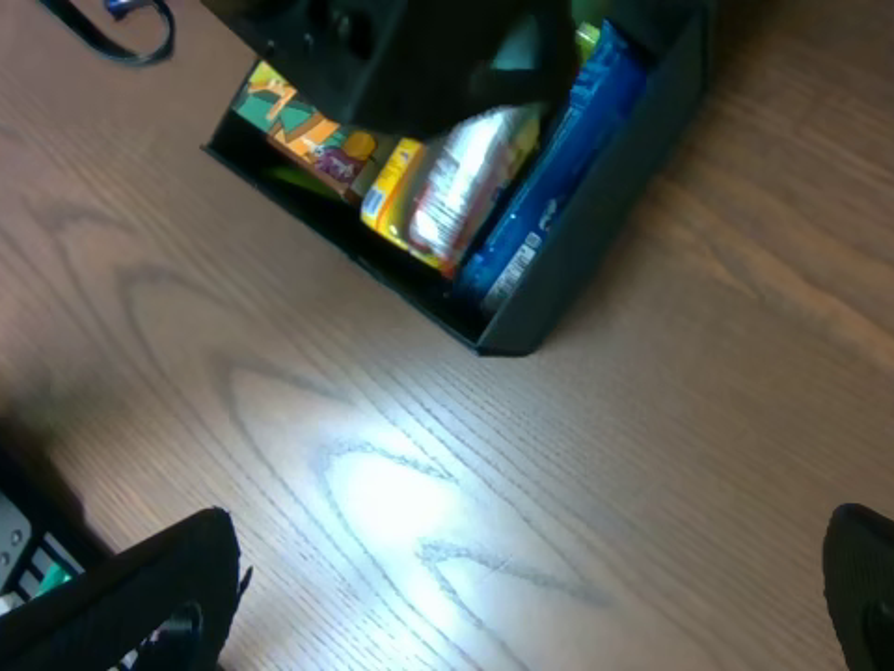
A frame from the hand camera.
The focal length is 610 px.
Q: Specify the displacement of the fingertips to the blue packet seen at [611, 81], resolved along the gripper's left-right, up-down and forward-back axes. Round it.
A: 4 centimeters right, 6 centimeters up and 25 centimeters forward
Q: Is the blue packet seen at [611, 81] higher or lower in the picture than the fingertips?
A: higher
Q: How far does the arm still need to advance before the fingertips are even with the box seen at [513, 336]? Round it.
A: about 20 centimeters
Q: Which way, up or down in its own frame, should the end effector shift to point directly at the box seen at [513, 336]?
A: down
